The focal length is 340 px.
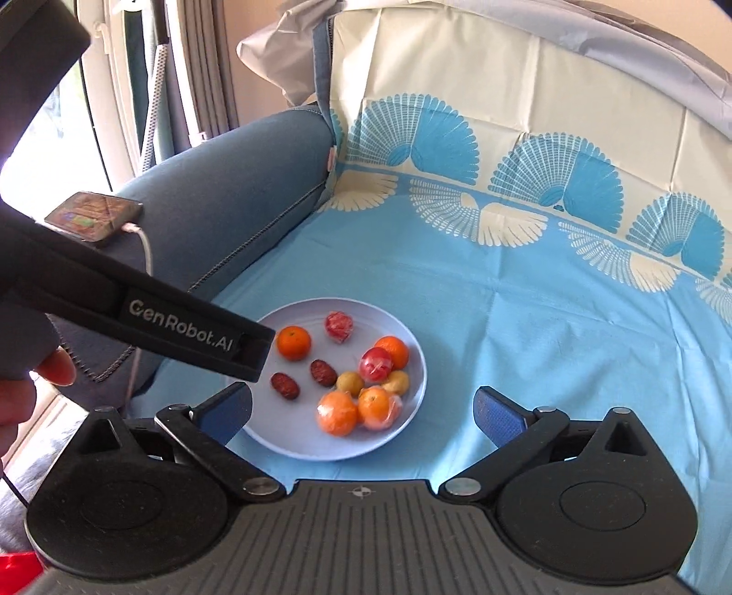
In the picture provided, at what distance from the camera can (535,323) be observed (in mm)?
400

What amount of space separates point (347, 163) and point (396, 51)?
0.25 metres

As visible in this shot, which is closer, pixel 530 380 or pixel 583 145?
pixel 530 380

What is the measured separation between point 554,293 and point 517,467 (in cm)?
44.9

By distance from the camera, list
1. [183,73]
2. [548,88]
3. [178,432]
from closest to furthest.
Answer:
[178,432] → [548,88] → [183,73]

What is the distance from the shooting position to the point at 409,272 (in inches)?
18.74

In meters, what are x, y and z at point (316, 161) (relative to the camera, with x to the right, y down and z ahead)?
(-0.087, -0.272, 0.599)

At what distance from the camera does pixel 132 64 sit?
1.929 ft

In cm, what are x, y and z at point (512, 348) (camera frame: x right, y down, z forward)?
(17.5, 4.9, 37.3)

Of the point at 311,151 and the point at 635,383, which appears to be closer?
the point at 635,383

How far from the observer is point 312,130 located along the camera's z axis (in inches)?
23.26

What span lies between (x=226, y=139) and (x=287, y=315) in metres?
0.34

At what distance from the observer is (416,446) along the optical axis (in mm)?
291

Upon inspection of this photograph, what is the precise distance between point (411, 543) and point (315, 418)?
27.7 cm

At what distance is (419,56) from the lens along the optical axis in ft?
1.66

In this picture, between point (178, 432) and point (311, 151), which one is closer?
point (178, 432)

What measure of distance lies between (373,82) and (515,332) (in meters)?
0.52

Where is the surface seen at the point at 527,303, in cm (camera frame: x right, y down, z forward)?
(22.2, -0.5, 42.6)

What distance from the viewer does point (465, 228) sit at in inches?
21.91

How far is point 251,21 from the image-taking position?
0.70 m

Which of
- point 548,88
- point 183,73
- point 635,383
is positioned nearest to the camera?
point 635,383

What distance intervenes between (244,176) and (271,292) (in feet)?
0.59

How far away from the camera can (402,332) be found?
0.36 meters
